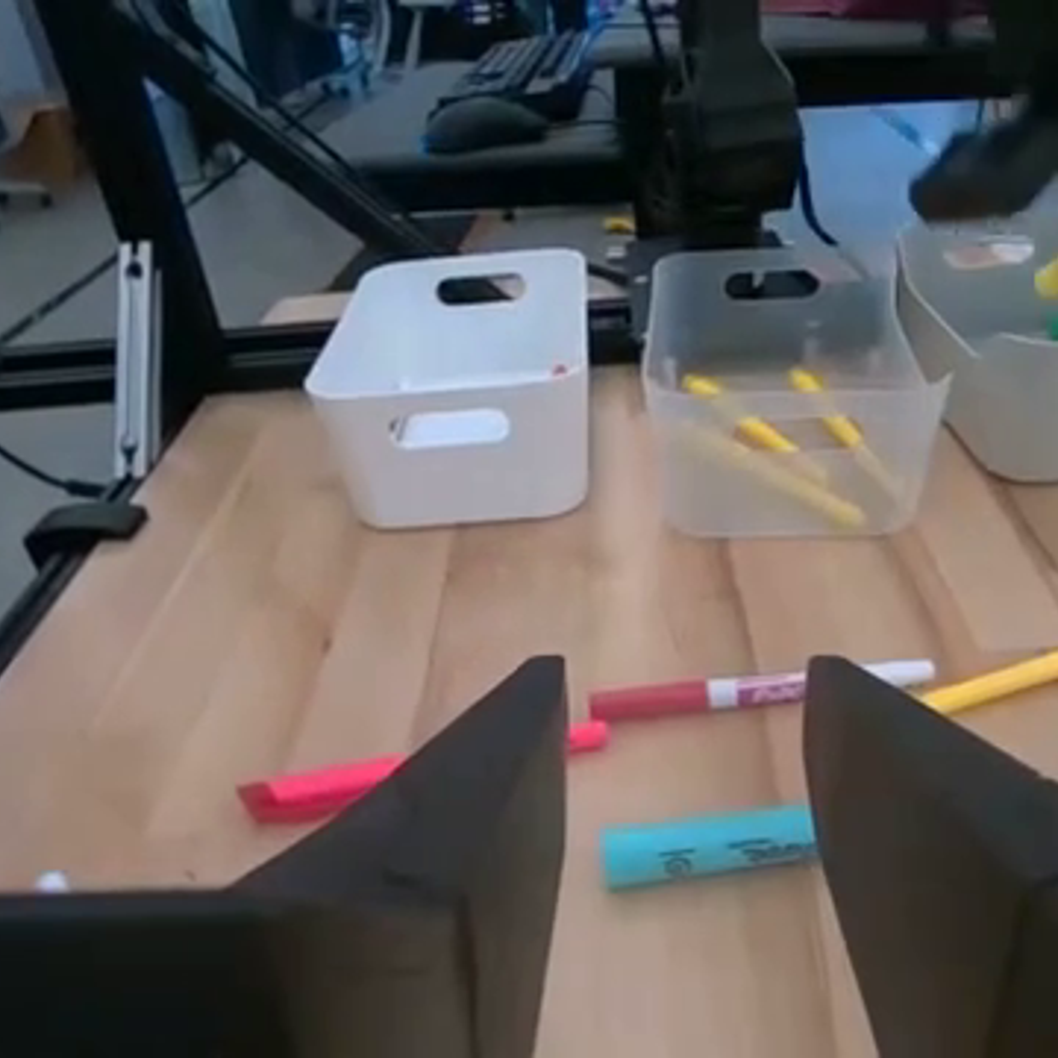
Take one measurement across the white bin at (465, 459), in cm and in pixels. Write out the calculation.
Physical span ~ 12.6 cm
Opposite edges: (316, 400), (586, 380)
Apparent span = sqrt((586 - 316)**2 + (400 - 380)**2) = 271 px
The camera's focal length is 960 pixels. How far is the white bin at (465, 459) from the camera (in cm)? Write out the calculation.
Distance = focal length * physical span / apparent span = 960 * 12.6 / 271 = 44.6 cm
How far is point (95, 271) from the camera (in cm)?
355.0
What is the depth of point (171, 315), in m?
0.61
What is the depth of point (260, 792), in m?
0.34
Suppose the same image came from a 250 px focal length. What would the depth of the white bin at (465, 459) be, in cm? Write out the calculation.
Distance = focal length * physical span / apparent span = 250 * 12.6 / 271 = 11.6 cm
